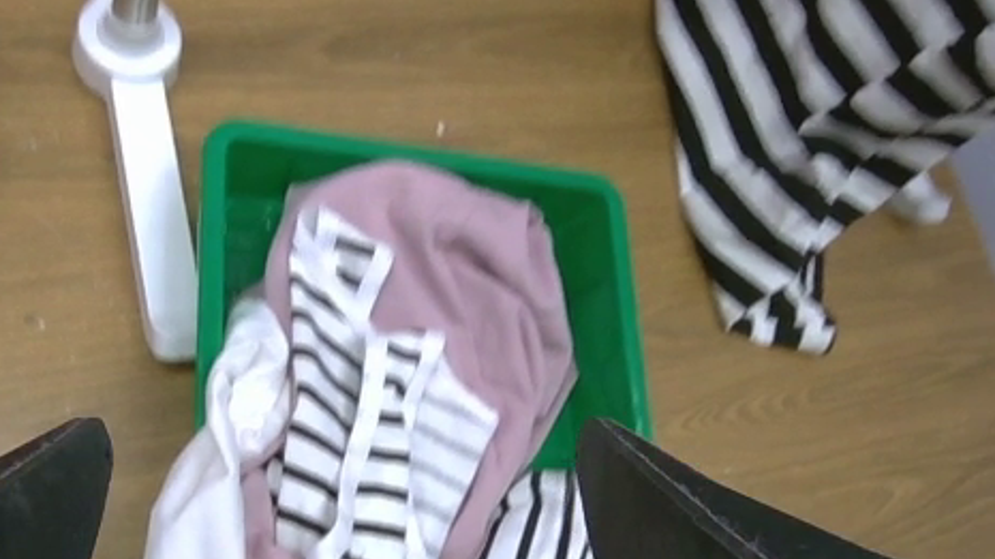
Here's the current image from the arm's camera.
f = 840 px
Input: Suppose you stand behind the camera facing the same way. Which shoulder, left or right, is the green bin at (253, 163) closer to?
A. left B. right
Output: A. left
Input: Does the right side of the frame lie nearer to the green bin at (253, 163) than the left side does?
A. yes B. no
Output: B. no
